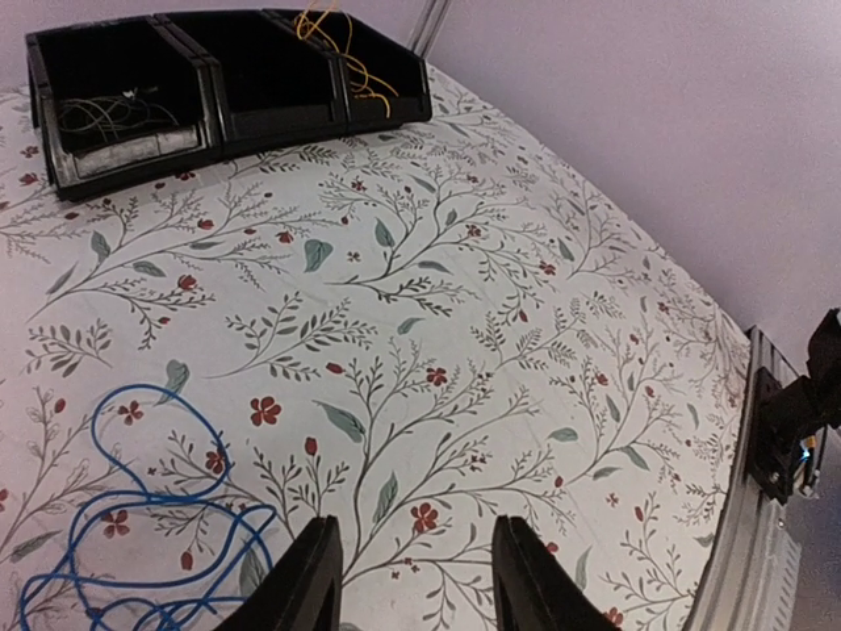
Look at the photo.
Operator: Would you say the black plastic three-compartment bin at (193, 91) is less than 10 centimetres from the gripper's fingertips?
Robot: No
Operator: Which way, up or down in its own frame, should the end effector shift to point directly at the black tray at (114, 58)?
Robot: Move up.
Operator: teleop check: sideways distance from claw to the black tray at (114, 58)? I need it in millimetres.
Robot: About 270 millimetres left.
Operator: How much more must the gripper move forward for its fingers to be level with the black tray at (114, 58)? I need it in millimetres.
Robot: 298 millimetres ahead.
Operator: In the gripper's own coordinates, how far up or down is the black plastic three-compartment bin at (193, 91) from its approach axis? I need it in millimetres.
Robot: It's 113 millimetres up in the gripper's frame.
